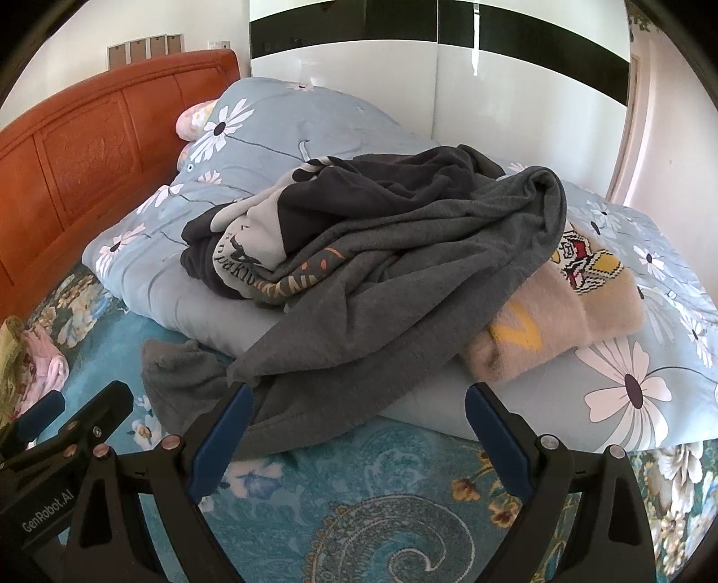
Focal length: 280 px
Operator: Could you work out the distance between the teal floral bedspread at (382, 493) and the point at (200, 439)? Use centimetres. Just the number.
Robot: 20.8
Operator: What depth does the camera see the teal floral bedspread at (382, 493) at? Use centimetres. Just the number.
Robot: 21.3
Operator: The folded beige fleece garment at (560, 314) and the point at (198, 412): which is further from the camera?
Robot: point at (198, 412)
Operator: Camera distance of the crumpled grey sweatshirt at (404, 279)? Use centimetres. Just the number.
Robot: 19.2
Operator: I want to know how far the black-and-grey printed sweatshirt at (278, 224) is from the camera. Use centimetres. Just the number.
Robot: 23.5
Operator: Which object has the greater depth, the point at (591, 302) or the point at (374, 352)?
Robot: point at (591, 302)
